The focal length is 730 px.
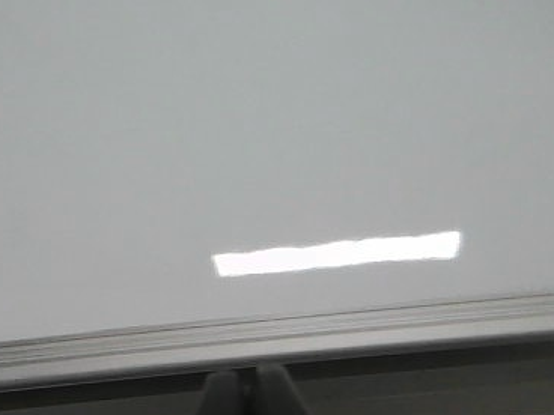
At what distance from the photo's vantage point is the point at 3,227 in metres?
0.324

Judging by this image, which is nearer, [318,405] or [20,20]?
[20,20]

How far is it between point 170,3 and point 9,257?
13.5 centimetres

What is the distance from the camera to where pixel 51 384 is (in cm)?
31.1

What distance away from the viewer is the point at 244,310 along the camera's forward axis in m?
0.315

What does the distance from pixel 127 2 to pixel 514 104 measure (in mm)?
177

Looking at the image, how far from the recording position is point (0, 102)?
332 millimetres

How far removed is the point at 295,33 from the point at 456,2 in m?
0.071

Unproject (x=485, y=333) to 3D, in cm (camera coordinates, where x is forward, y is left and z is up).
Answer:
(30.6, -8.5, -5.2)

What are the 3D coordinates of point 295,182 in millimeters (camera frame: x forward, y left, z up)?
(322, -8, 11)

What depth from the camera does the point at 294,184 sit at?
322 mm

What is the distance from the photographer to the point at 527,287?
312mm

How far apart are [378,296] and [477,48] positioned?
11.6cm

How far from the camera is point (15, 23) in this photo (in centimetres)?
33.6

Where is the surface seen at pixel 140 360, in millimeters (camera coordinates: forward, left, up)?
(310, 58, -65)

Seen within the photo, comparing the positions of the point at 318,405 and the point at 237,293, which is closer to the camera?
the point at 237,293

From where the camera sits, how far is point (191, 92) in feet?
1.079

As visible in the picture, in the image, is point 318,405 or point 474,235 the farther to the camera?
point 318,405

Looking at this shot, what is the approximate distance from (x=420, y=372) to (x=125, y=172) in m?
0.155

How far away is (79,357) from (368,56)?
181 mm

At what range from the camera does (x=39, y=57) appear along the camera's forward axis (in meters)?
0.334
